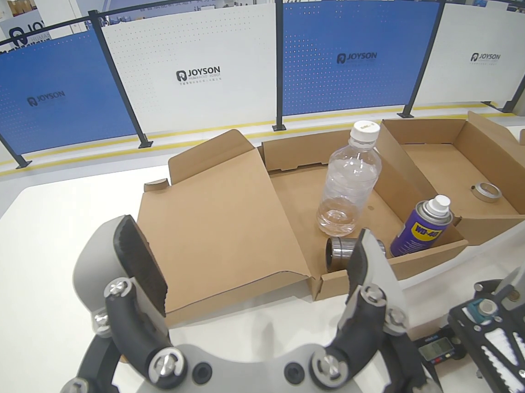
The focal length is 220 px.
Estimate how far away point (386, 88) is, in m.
2.122
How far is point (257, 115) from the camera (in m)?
2.252
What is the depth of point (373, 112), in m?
2.305
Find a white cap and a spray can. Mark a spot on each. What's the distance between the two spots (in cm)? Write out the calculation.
White cap: at (365, 130), depth ~ 24.5 cm
Spray can: at (430, 218), depth ~ 26.4 cm
Offset in the image plane ~ 13.7 cm
Depth offset = 26.4 - 24.5 = 1.9 cm
Straight-line distance = sqrt(offset in the image plane**2 + depth offset**2) = sqrt(13.7**2 + 1.9**2) = 13.8 cm
